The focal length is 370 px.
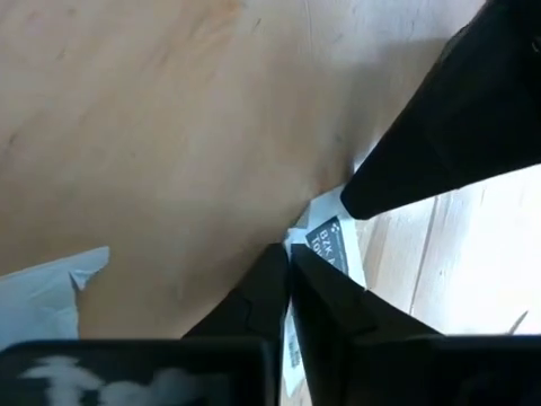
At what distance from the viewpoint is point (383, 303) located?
7.0 centimetres

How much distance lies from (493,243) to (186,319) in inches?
7.95

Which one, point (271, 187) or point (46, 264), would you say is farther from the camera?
point (271, 187)

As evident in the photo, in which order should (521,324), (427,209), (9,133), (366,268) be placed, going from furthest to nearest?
(521,324) → (427,209) → (366,268) → (9,133)

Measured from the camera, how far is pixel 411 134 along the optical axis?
103mm

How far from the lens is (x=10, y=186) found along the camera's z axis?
6.0 cm

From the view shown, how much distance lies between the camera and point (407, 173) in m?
0.107

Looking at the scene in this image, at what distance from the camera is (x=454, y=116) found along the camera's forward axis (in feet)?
0.317

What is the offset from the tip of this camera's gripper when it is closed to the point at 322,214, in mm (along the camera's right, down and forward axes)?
(9, -14, 4)

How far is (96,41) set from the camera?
0.222 ft

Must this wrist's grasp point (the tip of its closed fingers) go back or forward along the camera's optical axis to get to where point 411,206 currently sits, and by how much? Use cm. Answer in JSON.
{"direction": "forward", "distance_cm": 4.3}

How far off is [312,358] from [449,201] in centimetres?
12.6

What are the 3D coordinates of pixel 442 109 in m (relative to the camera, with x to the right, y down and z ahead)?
(0.045, -0.025, 0.098)

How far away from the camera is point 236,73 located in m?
0.090

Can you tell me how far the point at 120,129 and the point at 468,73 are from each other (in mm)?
84

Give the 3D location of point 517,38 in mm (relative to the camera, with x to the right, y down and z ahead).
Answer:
(57, -38, 86)

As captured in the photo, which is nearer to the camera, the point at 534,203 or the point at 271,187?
the point at 271,187

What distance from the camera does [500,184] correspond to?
22.3cm

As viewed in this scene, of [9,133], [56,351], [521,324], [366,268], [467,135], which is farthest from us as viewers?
[521,324]

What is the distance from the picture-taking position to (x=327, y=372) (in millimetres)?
72

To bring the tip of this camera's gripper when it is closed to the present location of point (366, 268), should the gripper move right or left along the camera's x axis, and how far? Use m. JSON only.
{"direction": "right", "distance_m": 0.027}

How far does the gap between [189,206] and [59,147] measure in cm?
2.9

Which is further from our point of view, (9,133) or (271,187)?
(271,187)

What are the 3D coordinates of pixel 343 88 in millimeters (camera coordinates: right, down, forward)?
(23, -37, 118)

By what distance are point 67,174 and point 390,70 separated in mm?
117

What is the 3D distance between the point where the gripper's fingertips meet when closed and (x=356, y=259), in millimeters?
28

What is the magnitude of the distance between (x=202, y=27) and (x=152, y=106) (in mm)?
23
